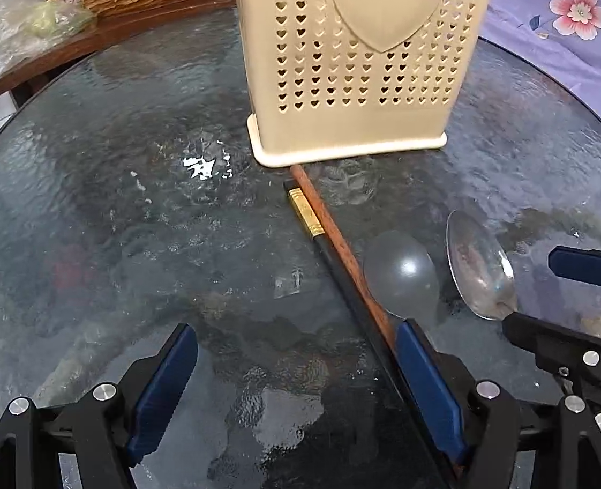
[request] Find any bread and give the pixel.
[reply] Bread not found
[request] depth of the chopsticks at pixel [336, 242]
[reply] 153 millimeters
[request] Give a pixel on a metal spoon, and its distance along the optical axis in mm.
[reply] [481, 264], 136 millimeters
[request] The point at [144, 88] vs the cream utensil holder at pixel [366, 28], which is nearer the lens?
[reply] The cream utensil holder at pixel [366, 28]
